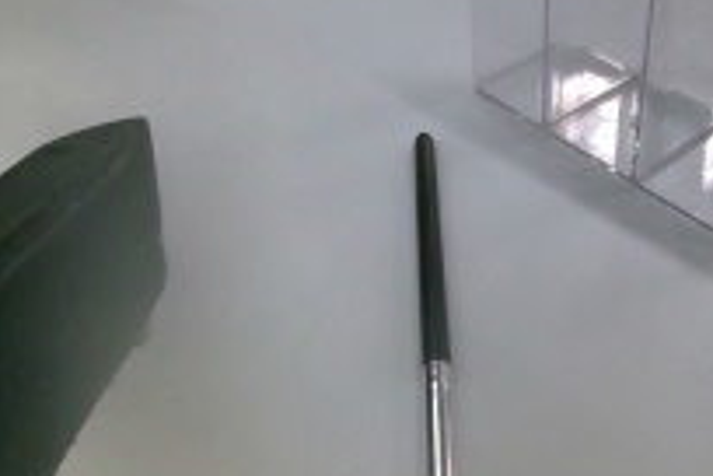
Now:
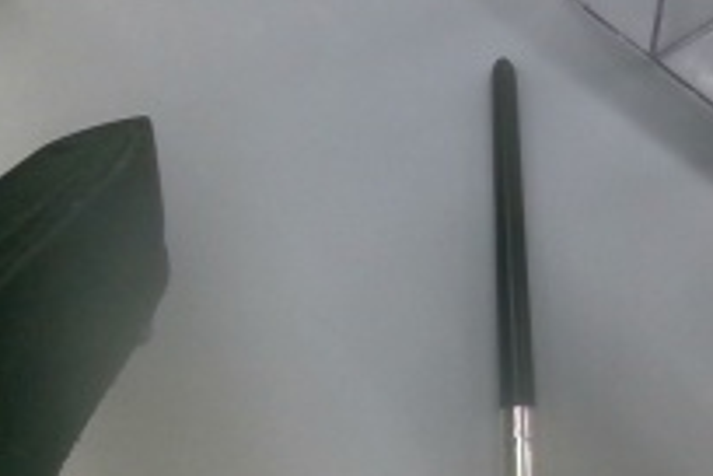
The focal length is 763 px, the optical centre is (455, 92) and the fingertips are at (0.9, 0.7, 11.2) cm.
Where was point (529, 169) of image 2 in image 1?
[445, 208]
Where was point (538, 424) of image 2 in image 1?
[455, 379]
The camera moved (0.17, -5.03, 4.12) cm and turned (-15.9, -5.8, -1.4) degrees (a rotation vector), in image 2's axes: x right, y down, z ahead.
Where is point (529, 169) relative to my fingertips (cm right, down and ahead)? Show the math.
In image 1: (445, 208)
Lens distortion: small
Without the rotation = (445, 208) rotated by (15.9, 5.8, 1.4) degrees = (523, -5)
Parallax in y = -5 − 169 = -174 px
Pixels from centre = -5 − 92 = -97 px
Depth = (focal length × move down − pixels from centre × move ahead) / parallax = (763 × (-5.03) − (-97) × 4.12) / (-174) = (-3837.89 − (-399.64)) / (-174) = -3438.25 / (-174) = 19.8 cm
Right of the camera = (x − centre x) × depth / focal length = (529 − 455) × 19.8 / 763 = 1.9 cm
Down from the camera = (y − centre y) × depth / focal length = (169 − 92) × 19.8 / 763 = 2.0 cm
Offset = (right, down, depth) − fingertips = (1.9, 2.0, 19.8) − (0.9, 0.7, 11.2) = (1.0, 1.3, 8.6) cm
Between the fingers? no
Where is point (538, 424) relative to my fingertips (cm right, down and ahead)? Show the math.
In image 1: (455, 379)
Lens distortion: small
Without the rotation = (455, 379) rotated by (15.9, 5.8, 1.4) degrees = (526, 156)
Parallax in y = 156 − 424 = -268 px
Pixels from centre = 156 − 92 = 64 px
Depth = (focal length × move down − pixels from centre × move ahead) / parallax = (763 × (-5.03) − 64 × 4.12) / (-268) = (-3837.89 − 263.68) / (-268) = -4101.57 / (-268) = 15.3 cm
Right of the camera = (x − centre x) × depth / focal length = (538 − 455) × 15.3 / 763 = 1.7 cm
Down from the camera = (y − centre y) × depth / focal length = (424 − 92) × 15.3 / 763 = 6.7 cm
Offset = (right, down, depth) − fingertips = (1.7, 6.7, 15.3) − (0.9, 0.7, 11.2) = (0.8, 6.0, 4.1) cm
Between the fingers? no
